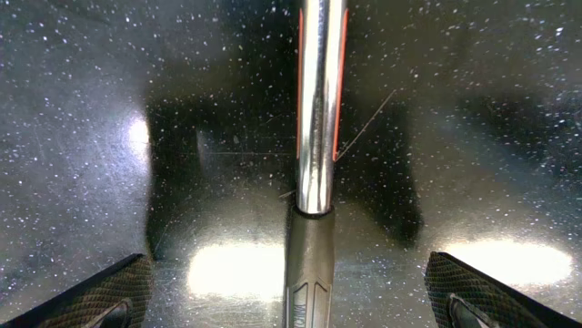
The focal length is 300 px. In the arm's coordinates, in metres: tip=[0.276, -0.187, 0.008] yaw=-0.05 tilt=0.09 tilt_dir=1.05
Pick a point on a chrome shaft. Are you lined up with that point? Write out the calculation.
Chrome shaft: pixel (313, 118)
Going straight down, the gripper lands at: (290, 258)
Error right in the image ≈ 0.006 m
Error up in the image ≈ 0.048 m
Image right, in the arm's axes = (cos(yaw), sin(yaw)) = (cos(-0.05), sin(-0.05)) = (0.999, -0.050)
Image up, in the arm's axes = (-sin(yaw), cos(yaw)) = (0.050, 0.999)
Move = error right × image right + error up × image up = 0.006 × (0.999, -0.050) + 0.048 × (0.050, 0.999) = (0.008, 0.048) m
Target = tip + move = (0.276, -0.187) + (0.008, 0.048) = (0.284, -0.139) m
Distance to move = √(0.008² + 0.048²) = 0.049 m
Lined up (within 0.02 m)? 0.049 ≥ 0.02, so no
